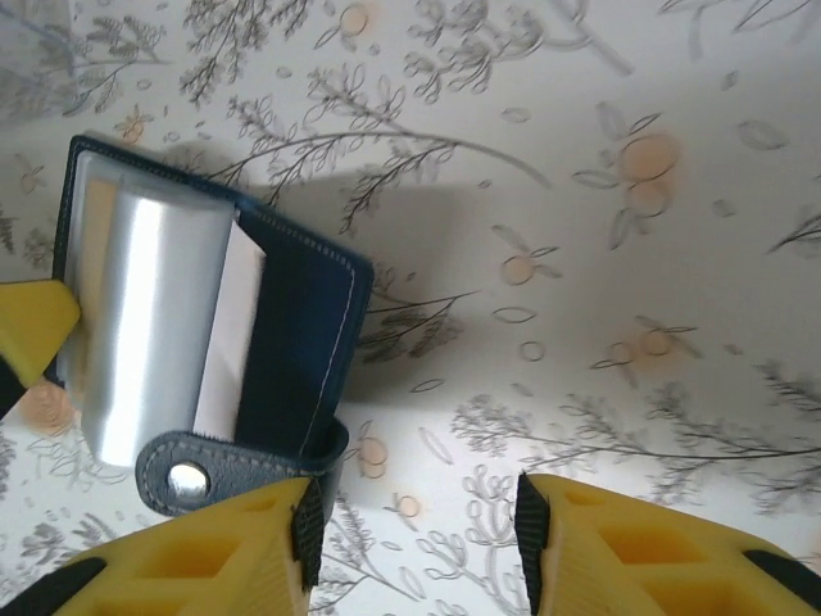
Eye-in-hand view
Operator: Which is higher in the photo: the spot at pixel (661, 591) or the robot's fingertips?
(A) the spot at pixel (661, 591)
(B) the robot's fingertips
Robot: B
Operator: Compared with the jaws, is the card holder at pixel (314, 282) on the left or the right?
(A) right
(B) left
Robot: B
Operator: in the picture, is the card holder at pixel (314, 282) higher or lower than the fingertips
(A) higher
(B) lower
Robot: A
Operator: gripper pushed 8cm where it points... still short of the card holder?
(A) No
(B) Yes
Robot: A
